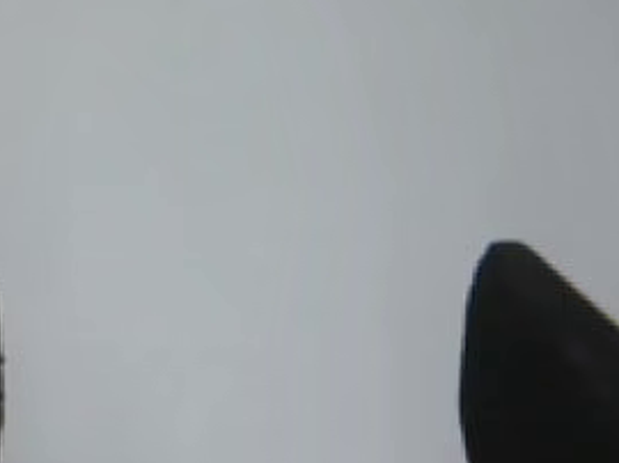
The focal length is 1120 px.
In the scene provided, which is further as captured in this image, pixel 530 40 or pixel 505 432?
pixel 530 40

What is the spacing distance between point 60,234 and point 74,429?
65 mm

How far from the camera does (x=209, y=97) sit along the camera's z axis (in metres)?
0.389

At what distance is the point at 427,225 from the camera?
36.5 centimetres

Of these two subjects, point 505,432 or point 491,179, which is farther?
point 491,179

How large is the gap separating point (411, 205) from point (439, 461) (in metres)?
0.083

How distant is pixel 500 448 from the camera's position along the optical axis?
11.1cm

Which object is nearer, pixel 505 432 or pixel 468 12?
pixel 505 432

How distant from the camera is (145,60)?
1.303ft

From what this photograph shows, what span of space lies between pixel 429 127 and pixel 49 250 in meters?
0.134

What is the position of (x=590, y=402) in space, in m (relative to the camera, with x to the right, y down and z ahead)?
(0.021, 0.013, 0.090)

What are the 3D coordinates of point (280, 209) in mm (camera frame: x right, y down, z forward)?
(-9, -7, 368)

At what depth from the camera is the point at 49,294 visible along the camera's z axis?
0.352 meters

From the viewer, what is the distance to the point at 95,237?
1.187ft

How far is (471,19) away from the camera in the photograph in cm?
40.9

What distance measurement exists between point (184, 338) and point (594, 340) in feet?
0.838

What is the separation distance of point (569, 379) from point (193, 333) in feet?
0.852

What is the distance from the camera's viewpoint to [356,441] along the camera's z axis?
0.332m

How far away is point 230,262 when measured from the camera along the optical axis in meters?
0.358

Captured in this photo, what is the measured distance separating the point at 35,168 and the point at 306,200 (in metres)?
0.092

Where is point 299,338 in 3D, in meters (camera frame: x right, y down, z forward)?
(-0.003, 0.032, 0.346)
